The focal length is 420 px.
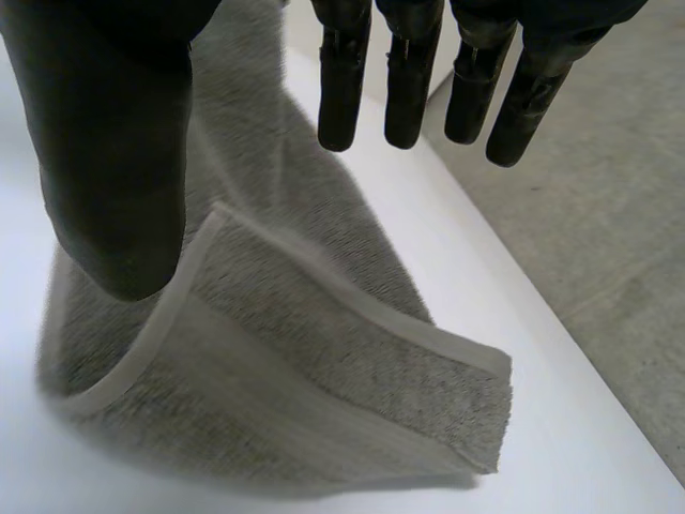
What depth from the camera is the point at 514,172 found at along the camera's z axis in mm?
771

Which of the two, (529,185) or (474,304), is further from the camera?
(529,185)

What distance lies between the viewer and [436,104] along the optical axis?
95.6cm

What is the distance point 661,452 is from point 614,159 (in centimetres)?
41.6

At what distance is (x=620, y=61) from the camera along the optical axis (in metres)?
0.675

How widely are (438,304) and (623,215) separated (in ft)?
1.232

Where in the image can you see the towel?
(320, 363)

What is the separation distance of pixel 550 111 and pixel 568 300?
0.337 metres

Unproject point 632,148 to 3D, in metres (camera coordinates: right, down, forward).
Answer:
(0.445, -0.160, 0.634)

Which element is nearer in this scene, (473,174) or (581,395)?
(581,395)

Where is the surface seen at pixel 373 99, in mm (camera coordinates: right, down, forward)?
(74, -333, 908)

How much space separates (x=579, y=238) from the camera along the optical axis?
66.2 centimetres

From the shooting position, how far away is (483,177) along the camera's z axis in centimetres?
82.3

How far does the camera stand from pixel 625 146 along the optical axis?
640 millimetres

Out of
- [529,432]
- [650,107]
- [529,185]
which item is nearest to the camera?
[529,432]

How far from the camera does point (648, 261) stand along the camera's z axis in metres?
0.587

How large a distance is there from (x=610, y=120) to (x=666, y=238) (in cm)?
21.2

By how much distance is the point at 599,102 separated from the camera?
2.245 ft
